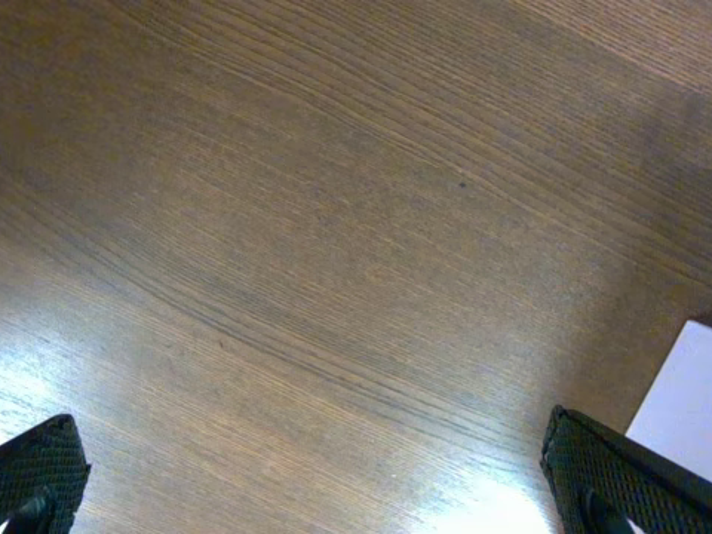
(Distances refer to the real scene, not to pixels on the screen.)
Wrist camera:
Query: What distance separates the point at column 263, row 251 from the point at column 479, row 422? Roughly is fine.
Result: 8 in
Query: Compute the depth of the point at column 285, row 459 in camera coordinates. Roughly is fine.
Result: I'd say 14 in.
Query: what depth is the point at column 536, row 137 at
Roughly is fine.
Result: The depth is 12 in.
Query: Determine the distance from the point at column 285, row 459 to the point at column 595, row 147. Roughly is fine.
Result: About 12 in.
